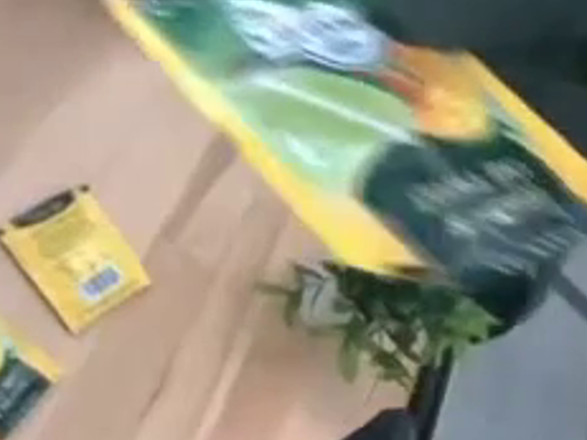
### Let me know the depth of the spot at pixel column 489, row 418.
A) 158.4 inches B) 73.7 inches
B

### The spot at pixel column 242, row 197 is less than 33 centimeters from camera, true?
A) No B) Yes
A

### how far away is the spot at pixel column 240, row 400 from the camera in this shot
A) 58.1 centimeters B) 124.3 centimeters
A

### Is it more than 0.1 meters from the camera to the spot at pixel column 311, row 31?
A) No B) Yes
B

